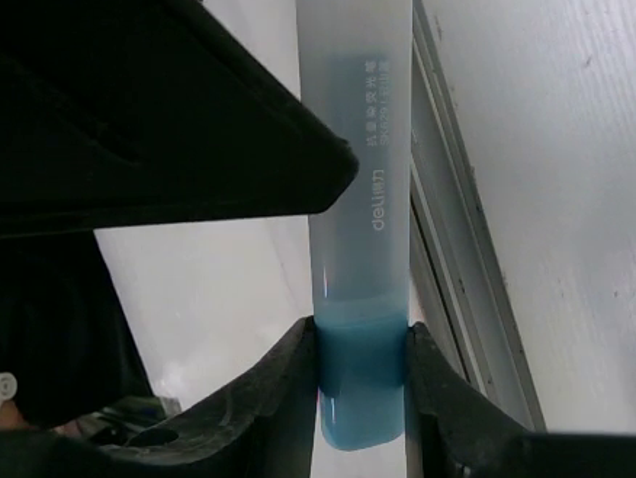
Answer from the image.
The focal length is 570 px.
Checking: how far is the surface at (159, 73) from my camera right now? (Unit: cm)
8.9 cm
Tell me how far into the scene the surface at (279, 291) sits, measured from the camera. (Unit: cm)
48.2 cm
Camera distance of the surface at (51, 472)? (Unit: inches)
1.5 in
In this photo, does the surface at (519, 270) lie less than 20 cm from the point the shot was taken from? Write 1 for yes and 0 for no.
0
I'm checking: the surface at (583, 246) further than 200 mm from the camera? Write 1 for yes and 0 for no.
1
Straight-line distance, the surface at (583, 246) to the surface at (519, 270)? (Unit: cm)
4.1 cm
